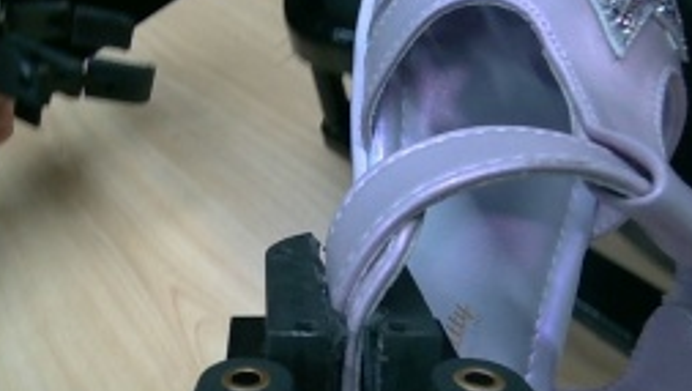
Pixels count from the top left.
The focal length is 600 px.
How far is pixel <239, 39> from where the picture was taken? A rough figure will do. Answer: In camera coordinates, pixel <239, 39> has a depth of 0.48 metres.
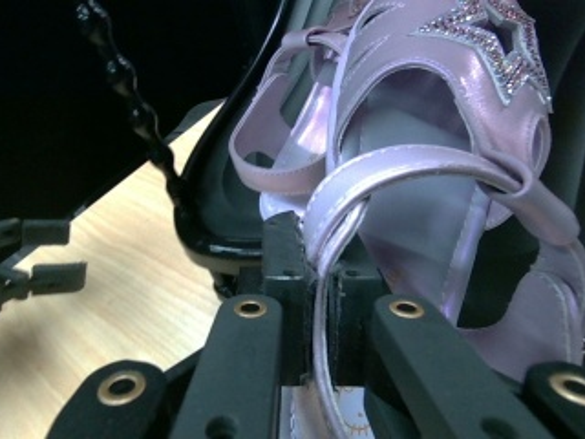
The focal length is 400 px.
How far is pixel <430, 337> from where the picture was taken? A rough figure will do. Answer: In camera coordinates, pixel <430, 337> has a depth of 0.07 metres.
